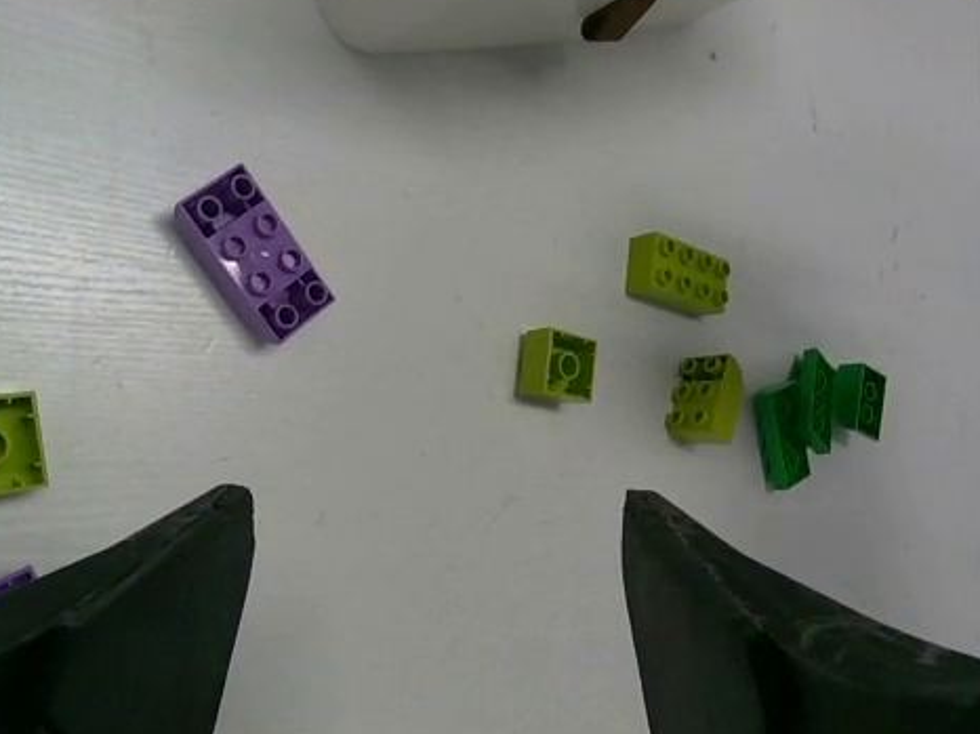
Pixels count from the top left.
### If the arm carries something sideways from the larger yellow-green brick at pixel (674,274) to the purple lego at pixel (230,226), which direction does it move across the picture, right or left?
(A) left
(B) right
(A) left

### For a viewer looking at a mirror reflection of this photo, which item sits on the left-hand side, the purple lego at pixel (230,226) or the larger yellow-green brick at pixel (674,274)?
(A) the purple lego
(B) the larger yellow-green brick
(B) the larger yellow-green brick

